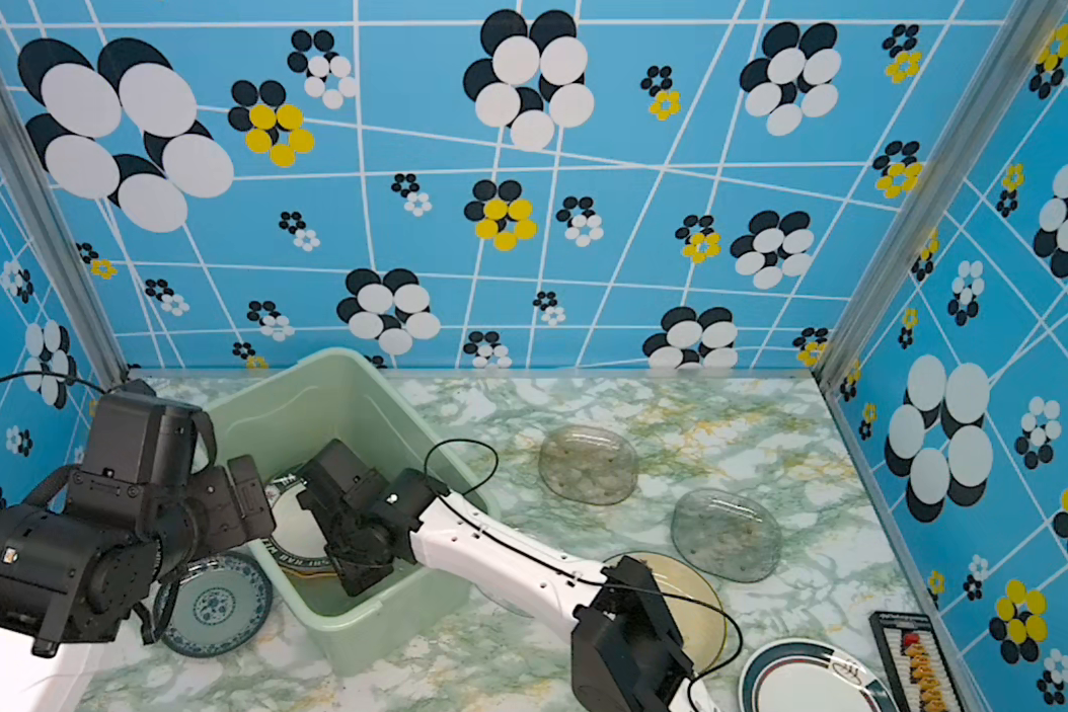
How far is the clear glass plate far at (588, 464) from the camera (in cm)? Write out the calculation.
Real span ≈ 15.3 cm
Edges: (537, 464), (640, 464)
Span in pixels = 640 - 537 = 103 px
Focal length ≈ 750 px
Depth = focal length × real span / span in pixels = 750 × 15.3 / 103 = 111.4 cm
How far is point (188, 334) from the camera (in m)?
1.211
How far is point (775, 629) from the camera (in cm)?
94.4
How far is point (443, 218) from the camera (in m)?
1.057
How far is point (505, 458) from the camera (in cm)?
112.7
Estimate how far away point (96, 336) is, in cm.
117.7
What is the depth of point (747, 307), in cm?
116.7
